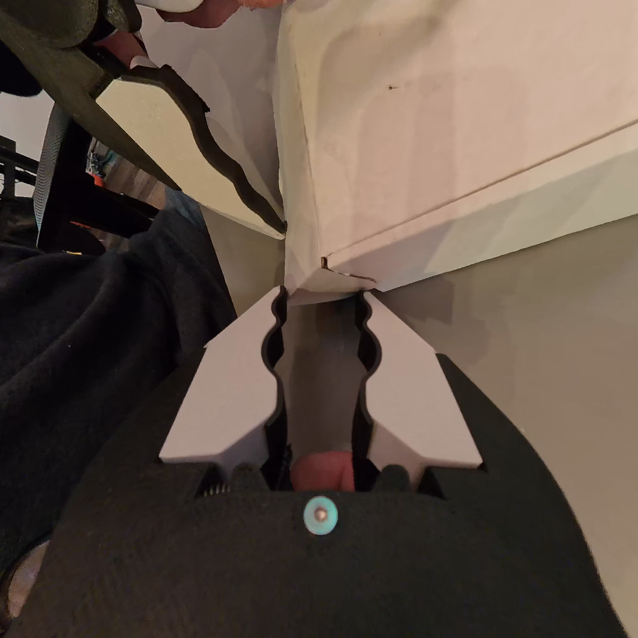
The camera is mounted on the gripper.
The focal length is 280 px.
How much depth separates the point at (312,65) from the point at (211,331) in centimetres? Around 10.4 centimeters, I think.
How much depth separates the point at (491,28) from the point at (343,462) in centimetres? Around 7.0 centimeters, I think.
How much depth separates the point at (140,137) from the point at (34,436) in centimetres? Around 2.6 centimeters, I think.
Find the real distance, not the image one, between the point at (34,436) and the point at (140,137). Answer in centimetres. They're about 15.6 centimeters apart.
Camera distance of the point at (379,329) in centimetres? It's roughly 10.4 centimeters from the lens.
